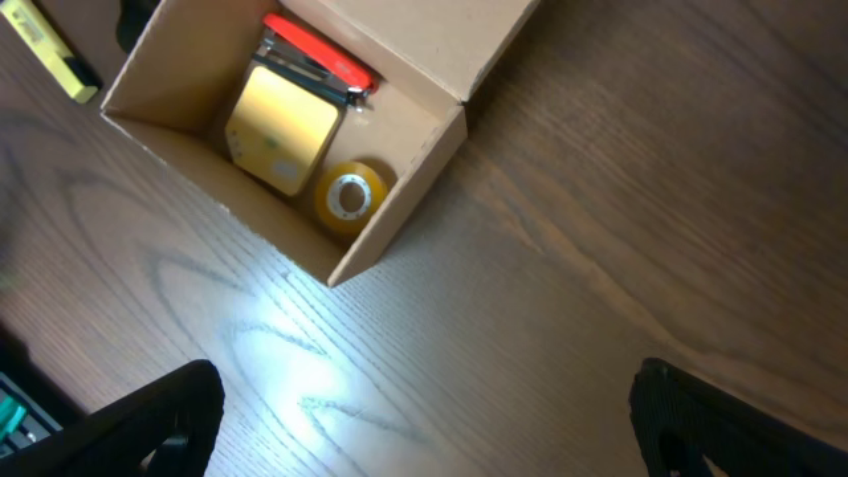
offset to the flap lid, gripper frame (meters; positive means right and up and forward): [+0.01, +0.07, +0.19]
axial distance tip to the tape roll (meters): 0.24
end effector lateral offset to the yellow highlighter at (69, 70) (meters; use signs: + is right): -0.30
the yellow highlighter at (69, 70) along-axis distance ahead of gripper (meters): 0.32
Gripper-view vertical move to the yellow highlighter at (69, 70): up
